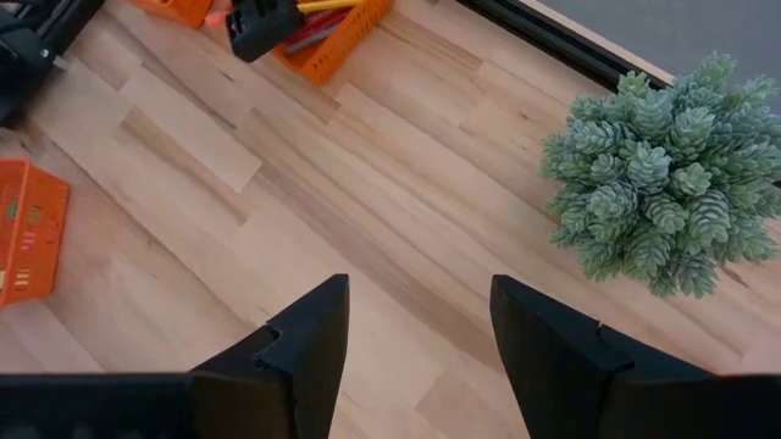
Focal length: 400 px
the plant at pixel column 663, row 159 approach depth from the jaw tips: 11.5cm.
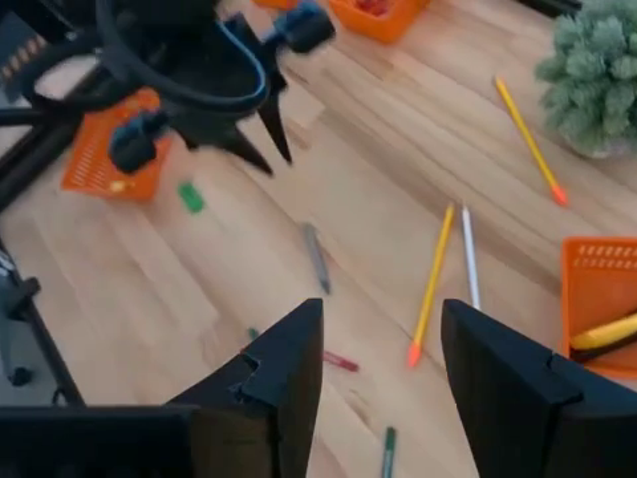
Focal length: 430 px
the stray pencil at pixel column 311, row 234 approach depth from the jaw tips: 37.7cm.
